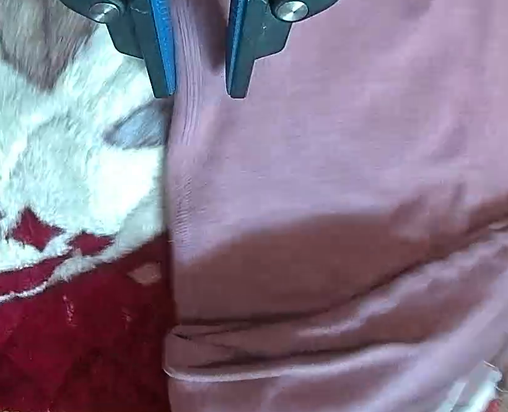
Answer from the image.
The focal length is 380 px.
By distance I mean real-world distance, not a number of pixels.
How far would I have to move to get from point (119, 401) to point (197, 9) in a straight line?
About 20.6 cm.

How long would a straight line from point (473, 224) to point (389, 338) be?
About 10.9 cm.

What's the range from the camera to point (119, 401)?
About 19.4 cm.

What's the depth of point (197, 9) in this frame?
About 11.3 cm.

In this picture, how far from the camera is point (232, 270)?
About 18.4 cm.

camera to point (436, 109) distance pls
About 18.4 cm.

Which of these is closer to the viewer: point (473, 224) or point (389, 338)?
Point (389, 338).

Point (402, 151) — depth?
About 19.0 cm.

